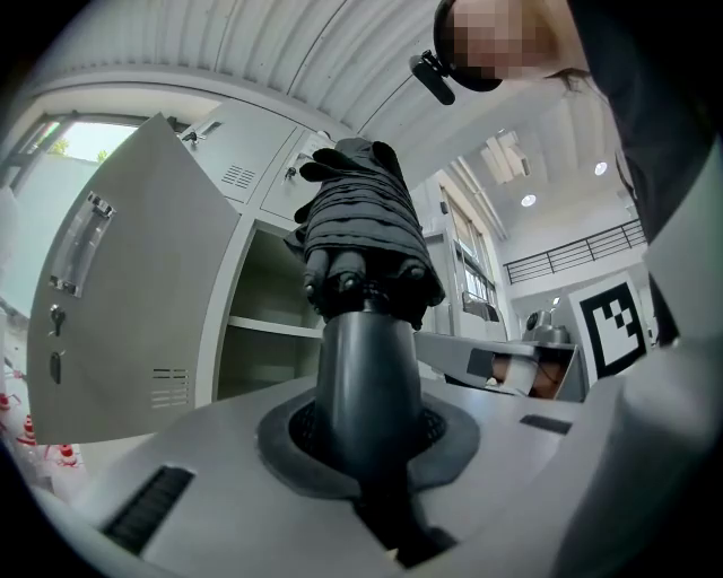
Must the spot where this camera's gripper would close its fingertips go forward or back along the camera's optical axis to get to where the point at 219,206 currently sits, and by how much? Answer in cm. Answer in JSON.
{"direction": "forward", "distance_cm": 13.5}

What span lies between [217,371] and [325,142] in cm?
75.8

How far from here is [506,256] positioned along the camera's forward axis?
487.4cm

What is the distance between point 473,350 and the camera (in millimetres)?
107

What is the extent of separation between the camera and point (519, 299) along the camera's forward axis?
4338 millimetres

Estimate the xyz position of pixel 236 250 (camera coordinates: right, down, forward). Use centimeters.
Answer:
(-25.0, -7.8, 29.2)

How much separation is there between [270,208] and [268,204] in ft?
0.036

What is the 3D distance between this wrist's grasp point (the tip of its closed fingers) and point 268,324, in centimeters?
31.5

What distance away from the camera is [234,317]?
0.996ft

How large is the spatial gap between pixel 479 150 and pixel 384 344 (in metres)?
5.171

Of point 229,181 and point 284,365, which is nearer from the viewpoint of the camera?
point 229,181

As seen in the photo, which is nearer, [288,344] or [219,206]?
[219,206]

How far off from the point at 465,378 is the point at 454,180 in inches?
192.43

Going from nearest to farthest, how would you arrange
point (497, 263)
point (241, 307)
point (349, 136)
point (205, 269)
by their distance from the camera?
1. point (205, 269)
2. point (241, 307)
3. point (349, 136)
4. point (497, 263)

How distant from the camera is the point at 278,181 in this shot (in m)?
0.376

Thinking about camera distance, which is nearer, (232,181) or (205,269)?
(205,269)

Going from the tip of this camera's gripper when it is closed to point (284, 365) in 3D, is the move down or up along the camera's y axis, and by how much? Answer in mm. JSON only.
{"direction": "down", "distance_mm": 261}

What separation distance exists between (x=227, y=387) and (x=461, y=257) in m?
3.644

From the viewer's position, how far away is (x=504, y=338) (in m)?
1.152

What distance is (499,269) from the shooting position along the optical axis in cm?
435.9

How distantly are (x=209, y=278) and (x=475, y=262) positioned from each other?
4.326m

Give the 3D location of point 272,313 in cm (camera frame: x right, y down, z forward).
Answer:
(-35.9, 9.9, 63.8)

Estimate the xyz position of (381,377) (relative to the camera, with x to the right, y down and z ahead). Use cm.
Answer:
(0.7, 3.4, 6.0)

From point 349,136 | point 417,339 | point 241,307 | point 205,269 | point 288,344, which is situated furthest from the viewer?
point 349,136

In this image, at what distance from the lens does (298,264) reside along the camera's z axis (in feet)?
1.848

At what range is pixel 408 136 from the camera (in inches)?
49.61

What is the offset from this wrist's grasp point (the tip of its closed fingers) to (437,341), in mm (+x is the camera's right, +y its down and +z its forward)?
(55, -9, 21)
